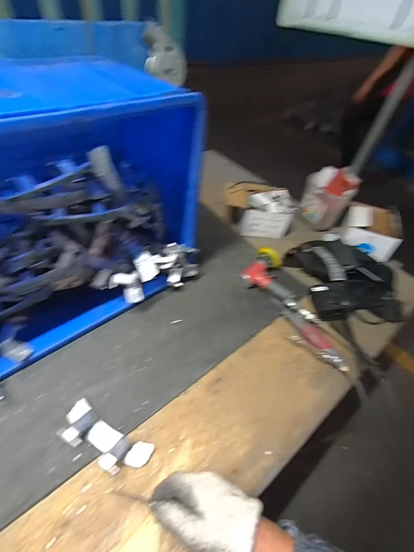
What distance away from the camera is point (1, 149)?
516mm

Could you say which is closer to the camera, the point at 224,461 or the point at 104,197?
the point at 224,461

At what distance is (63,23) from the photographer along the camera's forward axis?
0.662 m

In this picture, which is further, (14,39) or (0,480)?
(14,39)

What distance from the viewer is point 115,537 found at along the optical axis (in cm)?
36.1

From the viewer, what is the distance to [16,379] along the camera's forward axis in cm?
48.1

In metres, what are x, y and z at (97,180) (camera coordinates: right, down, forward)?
(-0.211, -0.183, 0.504)

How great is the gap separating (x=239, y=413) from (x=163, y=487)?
183 millimetres

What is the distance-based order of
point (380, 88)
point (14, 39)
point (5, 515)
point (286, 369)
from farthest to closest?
1. point (380, 88)
2. point (14, 39)
3. point (286, 369)
4. point (5, 515)

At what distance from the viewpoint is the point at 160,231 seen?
64.8 centimetres

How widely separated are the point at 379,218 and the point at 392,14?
48.5cm

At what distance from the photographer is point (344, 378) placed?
1.713ft

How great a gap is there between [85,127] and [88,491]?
664 mm

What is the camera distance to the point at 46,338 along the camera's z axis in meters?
0.520

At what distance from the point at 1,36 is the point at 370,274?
3.568ft

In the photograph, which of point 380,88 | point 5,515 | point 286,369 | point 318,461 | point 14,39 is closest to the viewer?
point 5,515

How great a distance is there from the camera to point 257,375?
53.3cm

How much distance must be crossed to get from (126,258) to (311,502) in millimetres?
1266

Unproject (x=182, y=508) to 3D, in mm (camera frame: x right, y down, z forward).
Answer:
(-30, 288, 325)

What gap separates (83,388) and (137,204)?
37.3cm

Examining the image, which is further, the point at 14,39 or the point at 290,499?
the point at 290,499

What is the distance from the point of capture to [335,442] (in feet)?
3.556

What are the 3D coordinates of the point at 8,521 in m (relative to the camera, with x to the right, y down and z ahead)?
(-0.274, 0.339, 0.364)
